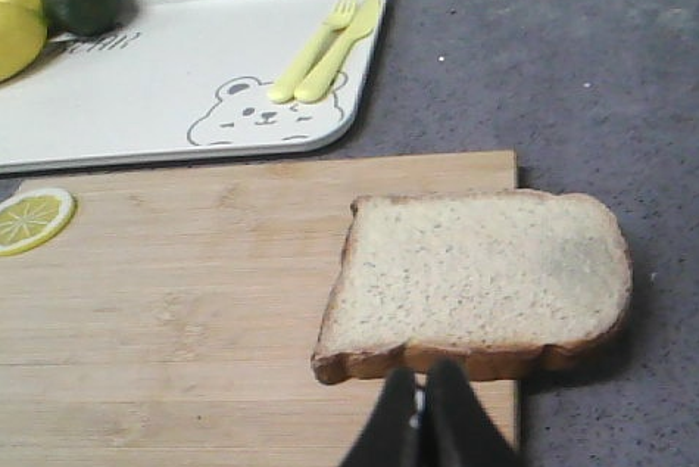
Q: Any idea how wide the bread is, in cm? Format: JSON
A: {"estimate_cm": 13.6}
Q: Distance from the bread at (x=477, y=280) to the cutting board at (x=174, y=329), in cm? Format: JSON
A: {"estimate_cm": 15.4}
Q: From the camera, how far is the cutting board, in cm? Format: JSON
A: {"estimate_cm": 36.3}
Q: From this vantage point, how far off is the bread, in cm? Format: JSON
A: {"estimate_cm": 33.3}
